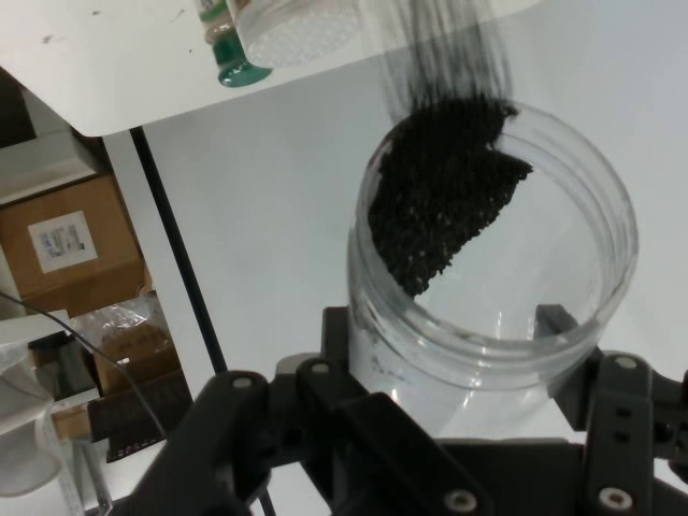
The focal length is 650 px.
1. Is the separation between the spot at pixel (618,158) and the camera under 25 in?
nope
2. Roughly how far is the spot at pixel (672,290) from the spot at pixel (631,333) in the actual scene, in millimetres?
93 mm
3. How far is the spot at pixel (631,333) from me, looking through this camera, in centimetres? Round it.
106 cm
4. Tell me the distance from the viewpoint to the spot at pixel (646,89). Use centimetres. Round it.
103 cm
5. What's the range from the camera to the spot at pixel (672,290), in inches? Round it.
41 in
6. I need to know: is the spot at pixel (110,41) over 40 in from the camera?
nope
